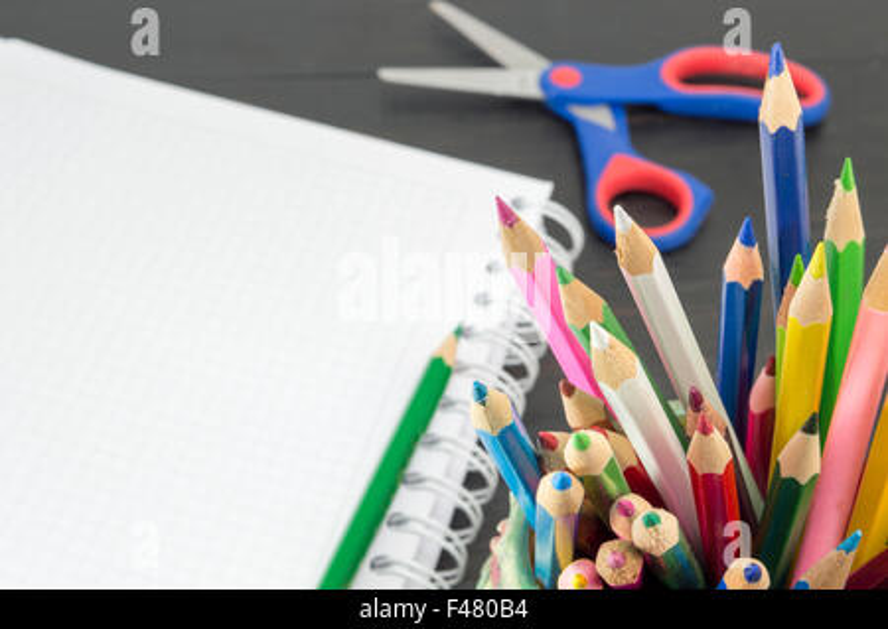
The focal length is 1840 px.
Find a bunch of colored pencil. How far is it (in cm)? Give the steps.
Pixel: (715, 428)
Edge pixels: (604, 586), (849, 160)
Apparent span = sqrt((849 - 604)^2 + (586 - 160)^2) = 491 px
Physical span ≈ 8.4 cm
Depth = focal length * physical span / apparent span = 1840 * 8.4 / 491 = 31.5 cm
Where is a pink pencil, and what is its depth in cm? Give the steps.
Pixel: (543, 296)
Edge pixels: (498, 198), (596, 397)
Apparent span = sqrt((596 - 498)^2 + (397 - 198)^2) = 222 px
Physical span ≈ 3.7 cm
Depth = focal length * physical span / apparent span = 1840 * 3.7 / 222 = 30.7 cm
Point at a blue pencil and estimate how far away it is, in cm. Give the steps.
Pixel: (784, 174)
Edge pixels: (776, 316), (778, 44)
Apparent span = sqrt((778 - 776)^2 + (316 - 44)^2) = 272 px
Physical span ≈ 4.6 cm
Depth = focal length * physical span / apparent span = 1840 * 4.6 / 272 = 31.1 cm
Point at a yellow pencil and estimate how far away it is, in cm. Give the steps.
Pixel: (804, 353)
Edge pixels: (768, 476), (821, 243)
Apparent span = sqrt((821 - 768)^2 + (476 - 243)^2) = 239 px
Physical span ≈ 3.9 cm
Depth = focal length * physical span / apparent span = 1840 * 3.9 / 239 = 30.0 cm
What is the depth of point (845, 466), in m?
0.316
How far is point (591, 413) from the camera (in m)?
0.327
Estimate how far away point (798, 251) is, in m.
0.327
